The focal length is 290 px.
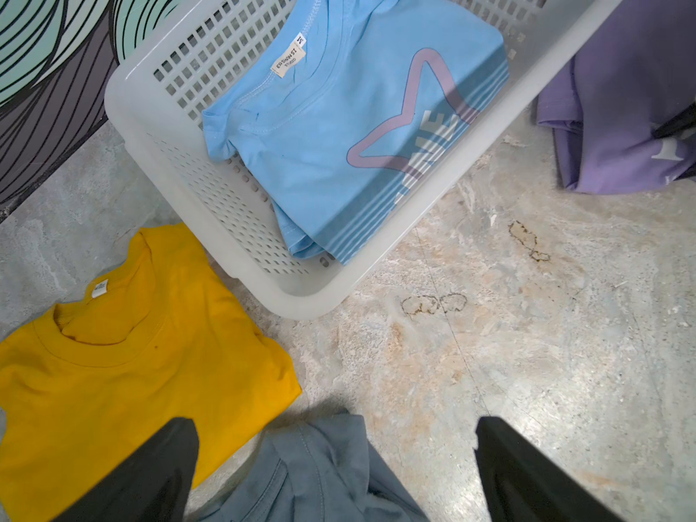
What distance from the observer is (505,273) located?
0.898 ft

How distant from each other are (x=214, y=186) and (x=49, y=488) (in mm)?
298

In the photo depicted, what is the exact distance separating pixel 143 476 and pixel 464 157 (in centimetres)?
20.4

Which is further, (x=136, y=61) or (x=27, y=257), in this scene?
(x=27, y=257)

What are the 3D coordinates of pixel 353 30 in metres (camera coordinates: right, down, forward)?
(0.005, -0.225, 0.306)

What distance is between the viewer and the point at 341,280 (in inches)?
7.14

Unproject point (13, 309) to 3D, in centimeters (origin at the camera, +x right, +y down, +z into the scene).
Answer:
(-39.0, 5.3, 32.2)

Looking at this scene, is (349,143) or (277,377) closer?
(277,377)

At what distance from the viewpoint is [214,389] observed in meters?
0.259

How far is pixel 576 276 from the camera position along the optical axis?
267 mm

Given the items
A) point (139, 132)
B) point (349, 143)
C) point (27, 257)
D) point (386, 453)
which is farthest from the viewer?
point (27, 257)

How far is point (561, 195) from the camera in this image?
282 millimetres

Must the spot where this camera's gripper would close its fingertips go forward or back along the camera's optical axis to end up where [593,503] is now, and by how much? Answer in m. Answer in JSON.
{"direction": "back", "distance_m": 0.032}

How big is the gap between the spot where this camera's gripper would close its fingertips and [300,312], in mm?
92

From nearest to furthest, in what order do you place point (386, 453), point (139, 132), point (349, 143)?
point (139, 132) → point (386, 453) → point (349, 143)

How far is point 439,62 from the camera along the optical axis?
0.910 ft

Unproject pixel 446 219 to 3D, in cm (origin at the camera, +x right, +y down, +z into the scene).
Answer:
(9.5, -3.8, 29.0)

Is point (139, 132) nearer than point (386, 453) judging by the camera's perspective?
Yes

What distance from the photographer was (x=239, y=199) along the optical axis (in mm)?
294

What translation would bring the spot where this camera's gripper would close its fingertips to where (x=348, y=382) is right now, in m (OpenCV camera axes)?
(0.004, 0.054, 0.174)

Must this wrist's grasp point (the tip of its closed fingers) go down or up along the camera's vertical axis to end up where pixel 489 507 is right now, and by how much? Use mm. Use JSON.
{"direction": "down", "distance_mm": 19}

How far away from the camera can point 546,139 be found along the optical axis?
0.295m

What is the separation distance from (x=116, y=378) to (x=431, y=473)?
0.307 meters

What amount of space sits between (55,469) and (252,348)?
215 mm

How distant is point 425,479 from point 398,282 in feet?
0.517

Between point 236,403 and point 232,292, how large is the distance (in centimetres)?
10.0

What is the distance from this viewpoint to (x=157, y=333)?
27.8 centimetres
